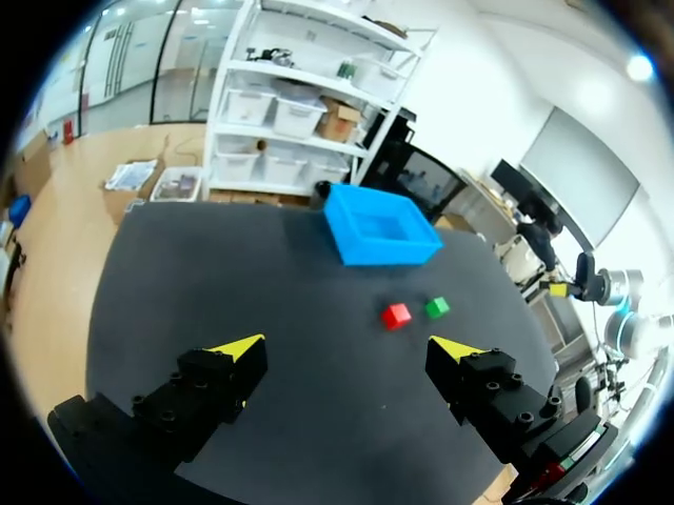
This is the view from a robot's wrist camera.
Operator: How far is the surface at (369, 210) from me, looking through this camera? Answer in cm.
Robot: 53.1 centimetres
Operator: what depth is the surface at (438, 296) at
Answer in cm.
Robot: 45.3 centimetres
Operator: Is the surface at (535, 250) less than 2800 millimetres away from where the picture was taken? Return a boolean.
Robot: true
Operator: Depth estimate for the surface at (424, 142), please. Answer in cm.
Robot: 200.2 centimetres
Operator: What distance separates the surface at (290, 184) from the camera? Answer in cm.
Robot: 150.0 centimetres
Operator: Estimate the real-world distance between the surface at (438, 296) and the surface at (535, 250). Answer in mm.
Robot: 1815 millimetres
